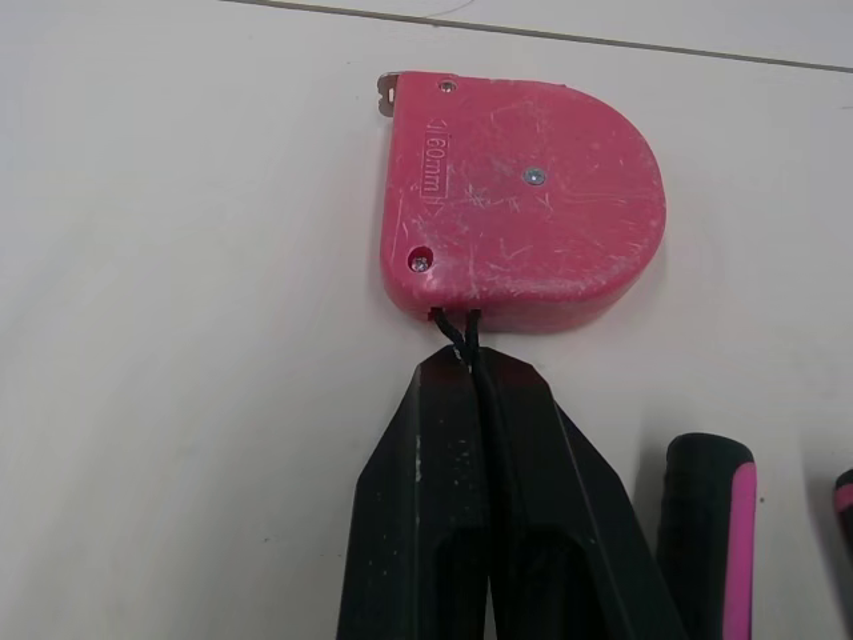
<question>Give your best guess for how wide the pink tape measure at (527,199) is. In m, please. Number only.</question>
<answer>0.057</answer>
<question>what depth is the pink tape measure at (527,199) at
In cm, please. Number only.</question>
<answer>10.2</answer>
